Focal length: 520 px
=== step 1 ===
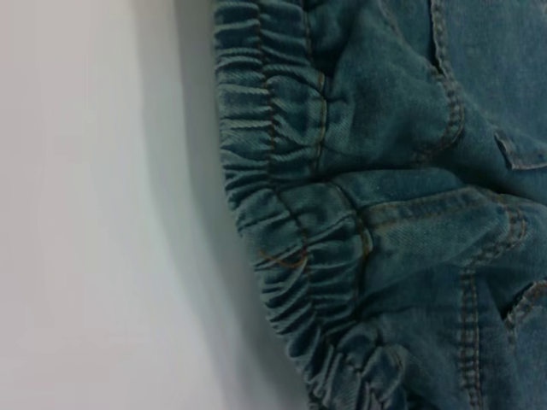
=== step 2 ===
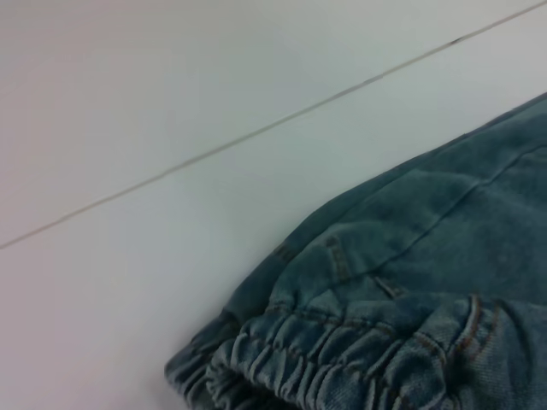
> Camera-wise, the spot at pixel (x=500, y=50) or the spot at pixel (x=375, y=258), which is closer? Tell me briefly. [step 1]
the spot at pixel (x=375, y=258)
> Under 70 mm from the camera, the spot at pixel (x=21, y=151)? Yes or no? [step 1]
No
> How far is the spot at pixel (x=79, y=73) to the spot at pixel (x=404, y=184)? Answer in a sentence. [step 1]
I'd say 129 mm.
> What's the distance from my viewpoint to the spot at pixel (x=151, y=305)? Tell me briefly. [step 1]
166 mm, roughly.
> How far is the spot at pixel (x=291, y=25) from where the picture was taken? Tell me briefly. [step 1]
Depth: 193 mm.
